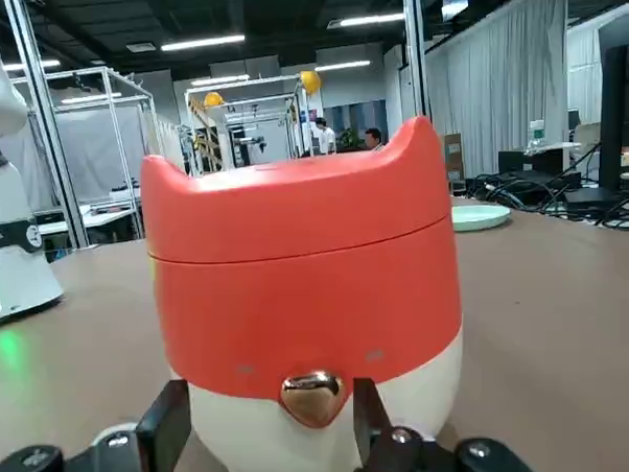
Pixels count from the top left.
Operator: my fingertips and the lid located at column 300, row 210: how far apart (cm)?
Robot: 7.0 cm
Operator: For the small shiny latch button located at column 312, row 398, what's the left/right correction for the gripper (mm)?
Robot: Right by 15 mm
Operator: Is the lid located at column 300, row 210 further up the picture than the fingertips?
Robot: Yes
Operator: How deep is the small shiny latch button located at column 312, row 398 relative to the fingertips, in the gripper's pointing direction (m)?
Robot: 0.008 m
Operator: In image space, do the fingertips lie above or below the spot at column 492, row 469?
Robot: Above
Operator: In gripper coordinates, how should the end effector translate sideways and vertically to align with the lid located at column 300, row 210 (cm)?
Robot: Right by 1.0 cm; up by 6.9 cm
